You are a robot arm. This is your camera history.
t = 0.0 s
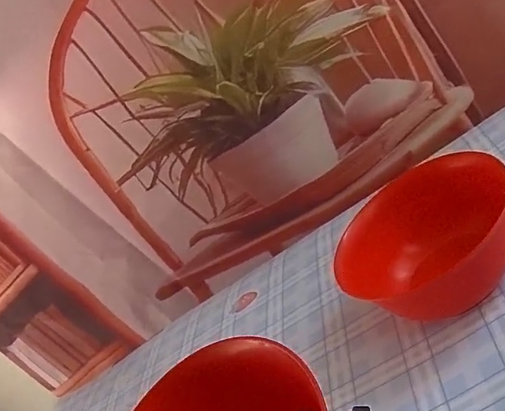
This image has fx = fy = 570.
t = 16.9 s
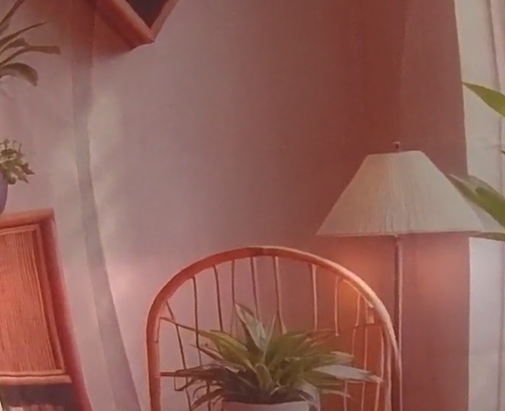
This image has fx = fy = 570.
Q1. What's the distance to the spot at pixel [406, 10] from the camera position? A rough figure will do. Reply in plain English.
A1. 0.81 m, roughly.

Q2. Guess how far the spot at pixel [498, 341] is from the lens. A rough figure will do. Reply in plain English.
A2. That's 0.85 m.

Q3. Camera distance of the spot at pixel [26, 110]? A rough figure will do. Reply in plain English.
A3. That's 0.95 m.

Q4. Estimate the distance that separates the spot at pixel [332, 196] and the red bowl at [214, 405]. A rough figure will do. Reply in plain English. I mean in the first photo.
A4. Looks like 0.54 m.

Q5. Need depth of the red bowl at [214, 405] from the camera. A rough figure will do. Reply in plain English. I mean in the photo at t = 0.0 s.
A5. The camera is 0.18 m from the red bowl at [214, 405].

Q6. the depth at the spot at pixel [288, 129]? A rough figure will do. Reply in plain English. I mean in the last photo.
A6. 0.87 m or so.

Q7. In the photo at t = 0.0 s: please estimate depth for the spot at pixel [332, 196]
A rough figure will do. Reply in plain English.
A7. Close to 0.70 m.

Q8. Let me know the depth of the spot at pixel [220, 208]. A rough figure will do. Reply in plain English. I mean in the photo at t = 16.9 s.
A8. Around 0.90 m.

